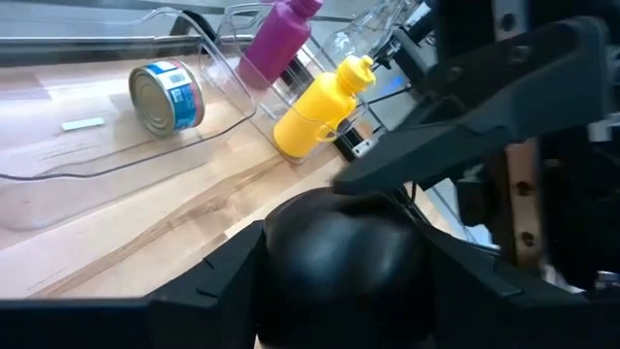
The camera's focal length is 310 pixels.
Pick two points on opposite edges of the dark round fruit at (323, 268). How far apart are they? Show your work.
Physical span ≈ 4.6 cm
Edge pixels: (266, 268), (430, 268)
Apparent span = 430 - 266 = 164 px
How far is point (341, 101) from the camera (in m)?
0.445
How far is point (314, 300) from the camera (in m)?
0.076
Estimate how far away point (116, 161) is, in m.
0.345
